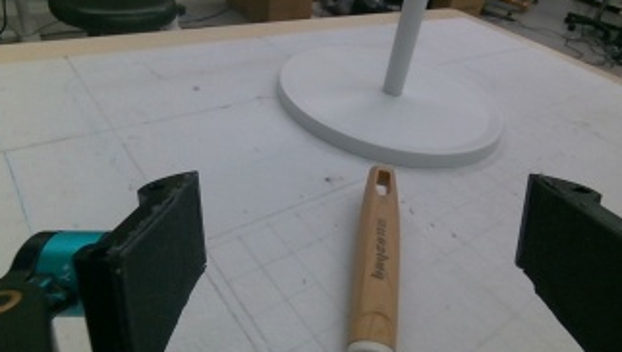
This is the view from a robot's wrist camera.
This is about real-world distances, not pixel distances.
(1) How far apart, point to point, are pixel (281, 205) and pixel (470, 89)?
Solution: about 26.7 cm
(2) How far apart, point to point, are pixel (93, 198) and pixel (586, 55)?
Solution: about 345.1 cm
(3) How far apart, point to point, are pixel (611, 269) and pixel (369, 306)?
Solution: about 13.0 cm
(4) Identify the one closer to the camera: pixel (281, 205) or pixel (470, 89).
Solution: pixel (281, 205)
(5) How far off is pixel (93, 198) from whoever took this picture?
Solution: about 24.8 cm
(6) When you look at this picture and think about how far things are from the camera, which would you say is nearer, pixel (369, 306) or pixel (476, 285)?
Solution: pixel (369, 306)
